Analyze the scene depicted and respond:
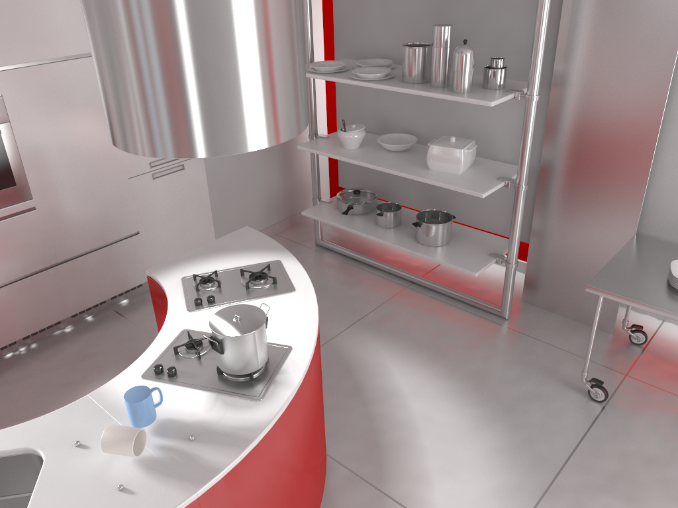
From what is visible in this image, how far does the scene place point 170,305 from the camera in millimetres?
2424

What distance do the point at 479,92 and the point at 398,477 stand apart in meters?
2.04

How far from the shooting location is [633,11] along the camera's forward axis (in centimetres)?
289

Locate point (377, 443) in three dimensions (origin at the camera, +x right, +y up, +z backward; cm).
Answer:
(19, -93, -289)

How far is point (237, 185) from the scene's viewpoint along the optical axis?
4.53 metres

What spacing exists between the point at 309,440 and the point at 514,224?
1930 millimetres

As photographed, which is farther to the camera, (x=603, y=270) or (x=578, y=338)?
(x=578, y=338)

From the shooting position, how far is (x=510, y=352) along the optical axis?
3.49m

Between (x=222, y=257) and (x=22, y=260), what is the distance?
1478mm

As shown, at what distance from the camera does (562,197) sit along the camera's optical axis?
3494mm

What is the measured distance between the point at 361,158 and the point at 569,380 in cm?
184

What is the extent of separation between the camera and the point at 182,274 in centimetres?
265

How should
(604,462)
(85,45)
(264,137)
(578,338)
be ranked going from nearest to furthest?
(264,137) → (604,462) → (85,45) → (578,338)

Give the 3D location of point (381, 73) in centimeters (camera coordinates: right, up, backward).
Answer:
(26, 109, -353)

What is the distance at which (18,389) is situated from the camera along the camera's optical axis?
3319 mm

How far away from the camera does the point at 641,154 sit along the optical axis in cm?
311

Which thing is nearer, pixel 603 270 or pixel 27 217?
pixel 603 270

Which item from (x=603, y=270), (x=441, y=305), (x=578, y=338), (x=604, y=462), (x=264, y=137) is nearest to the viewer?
(x=264, y=137)

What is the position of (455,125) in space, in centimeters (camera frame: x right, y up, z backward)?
(77, 85, -389)

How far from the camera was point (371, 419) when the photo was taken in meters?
3.04

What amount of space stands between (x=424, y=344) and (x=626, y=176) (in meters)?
1.48

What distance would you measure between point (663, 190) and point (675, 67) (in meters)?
0.64

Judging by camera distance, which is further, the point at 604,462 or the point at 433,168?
the point at 433,168
